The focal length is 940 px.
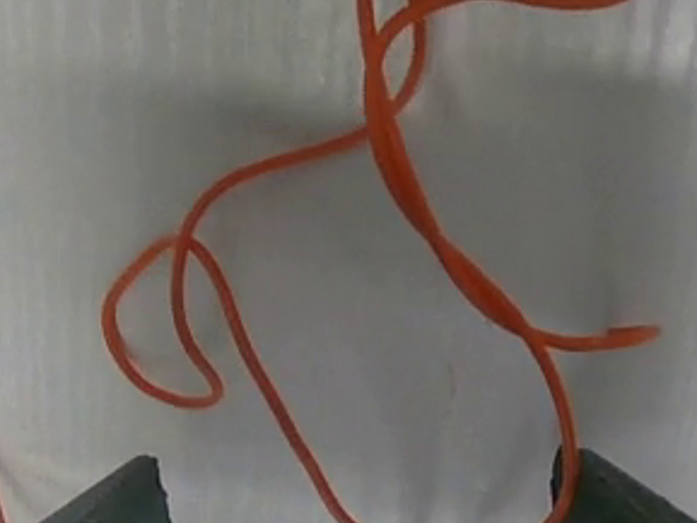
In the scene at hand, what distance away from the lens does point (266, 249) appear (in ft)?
0.492

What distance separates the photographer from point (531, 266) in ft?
0.474

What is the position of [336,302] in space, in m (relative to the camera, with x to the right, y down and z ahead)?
(-0.002, 0.007, 0.151)

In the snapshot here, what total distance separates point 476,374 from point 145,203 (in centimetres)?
5.9

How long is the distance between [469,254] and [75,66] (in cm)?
6.6

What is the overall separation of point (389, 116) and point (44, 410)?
79mm

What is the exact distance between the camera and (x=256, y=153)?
0.146 m

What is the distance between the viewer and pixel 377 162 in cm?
14.4

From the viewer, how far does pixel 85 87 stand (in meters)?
0.147

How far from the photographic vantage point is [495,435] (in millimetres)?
153

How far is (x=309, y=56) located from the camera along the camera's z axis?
0.141 meters

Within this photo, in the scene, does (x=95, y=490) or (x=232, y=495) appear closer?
(x=95, y=490)

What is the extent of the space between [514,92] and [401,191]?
0.022 meters

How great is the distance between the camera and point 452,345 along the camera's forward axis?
15.0cm

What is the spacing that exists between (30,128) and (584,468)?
9.9 centimetres

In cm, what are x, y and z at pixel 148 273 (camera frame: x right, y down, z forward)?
(-3.2, 0.2, 15.4)

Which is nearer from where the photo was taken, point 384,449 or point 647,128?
point 647,128

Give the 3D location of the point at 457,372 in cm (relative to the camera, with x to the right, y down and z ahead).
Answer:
(1.8, 1.8, 15.1)

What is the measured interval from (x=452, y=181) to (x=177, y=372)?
56 mm

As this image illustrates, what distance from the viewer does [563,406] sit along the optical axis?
149 mm

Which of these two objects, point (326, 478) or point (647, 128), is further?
point (326, 478)
